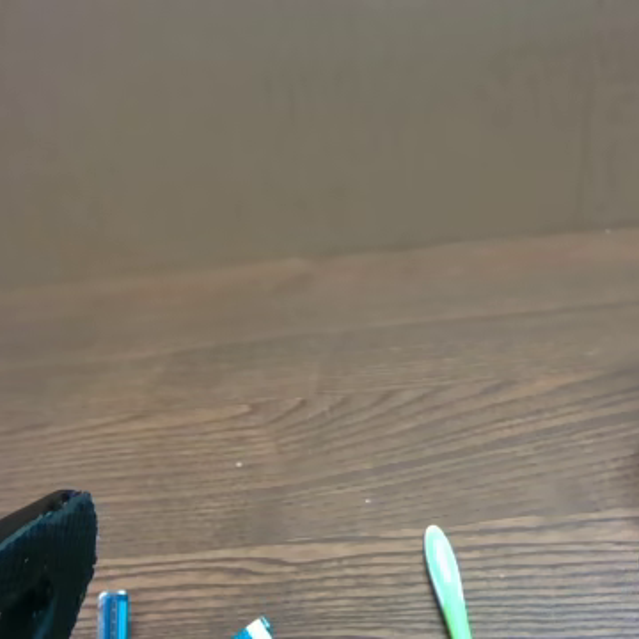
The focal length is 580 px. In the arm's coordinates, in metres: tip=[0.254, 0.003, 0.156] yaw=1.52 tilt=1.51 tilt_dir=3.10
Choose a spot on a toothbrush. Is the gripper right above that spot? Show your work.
Toothbrush: pixel (439, 549)
Where the gripper would land: below the picture
Gap right in the picture ≈ 0.022 m
Gap up in the picture ≈ 0.123 m
Picture right, in the arm's axes = (cos(yaw), sin(yaw)) = (cos(1.52), sin(1.52)) = (0.051, 0.999)
Picture up, in the arm's axes = (-sin(yaw), cos(yaw)) = (-0.999, 0.051)
Move = gap right × picture right + gap up × picture up = 0.022 × (0.051, 0.999) + 0.123 × (-0.999, 0.051) = (-0.122, 0.028) m
Target = tip + move = (0.254, 0.003) + (-0.122, 0.028) = (0.132, 0.031) m
Distance to move = √((-0.122)² + 0.028²) = 0.125 m
Lined up (within 0.02 m)? 0.125 ≥ 0.02, so no
